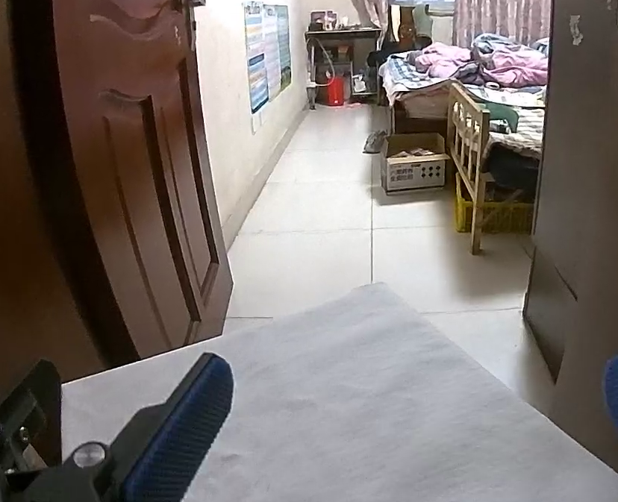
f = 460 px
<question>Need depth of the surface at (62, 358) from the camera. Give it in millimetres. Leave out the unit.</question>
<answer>598</answer>
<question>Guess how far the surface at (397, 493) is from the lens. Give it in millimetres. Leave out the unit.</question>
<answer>398</answer>
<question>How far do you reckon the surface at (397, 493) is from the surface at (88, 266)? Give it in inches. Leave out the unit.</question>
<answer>21.4</answer>
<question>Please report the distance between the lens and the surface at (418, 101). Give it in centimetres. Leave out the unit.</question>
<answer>208.2</answer>
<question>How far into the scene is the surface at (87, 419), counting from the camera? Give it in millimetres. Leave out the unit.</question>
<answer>518</answer>
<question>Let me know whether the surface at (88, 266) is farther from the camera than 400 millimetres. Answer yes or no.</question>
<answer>yes</answer>
